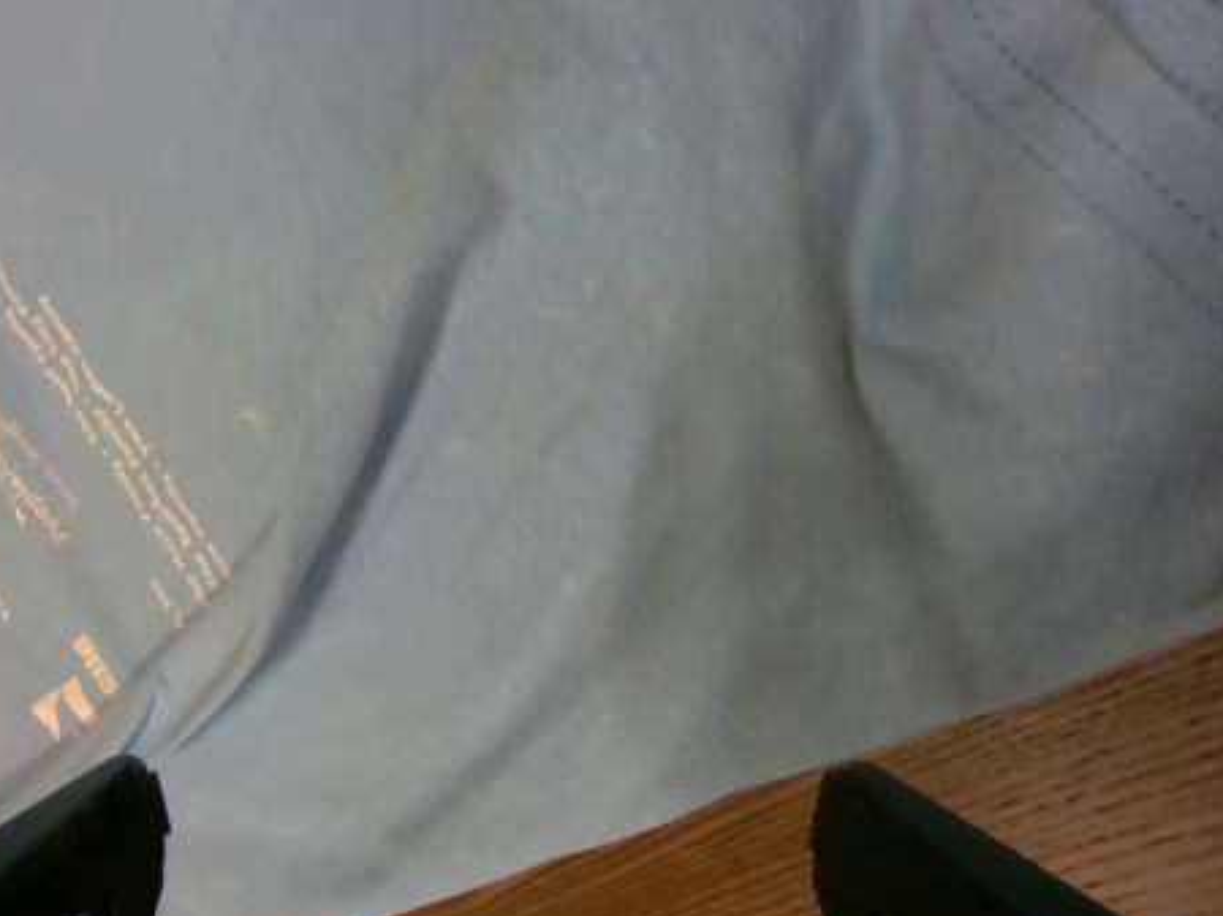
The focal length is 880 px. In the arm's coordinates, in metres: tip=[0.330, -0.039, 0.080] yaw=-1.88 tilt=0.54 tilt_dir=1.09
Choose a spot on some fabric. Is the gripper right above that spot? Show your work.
Fabric: at (727, 360)
Where the gripper would land: (730, 529)
Error right in the picture ≈ -0.004 m
Error up in the picture ≈ 0.031 m
Picture right, in the arm's axes = (cos(yaw), sin(yaw)) = (cos(-1.88), sin(-1.88)) = (-0.304, -0.953)
Picture up, in the arm's axes = (-sin(yaw), cos(yaw)) = (0.953, -0.304)
Move = error right · picture right + error up · picture up = -0.004 · (-0.304, -0.953) + 0.031 · (0.953, -0.304) = (0.031, -0.006) m
Goal = tip + move = (0.330, -0.039) + (0.031, -0.006) = (0.361, -0.045) m
Distance to move = √(0.031² + (-0.006)²) = 0.032 m
Lined up (within 0.02 m)? 0.032 ≥ 0.02, so no
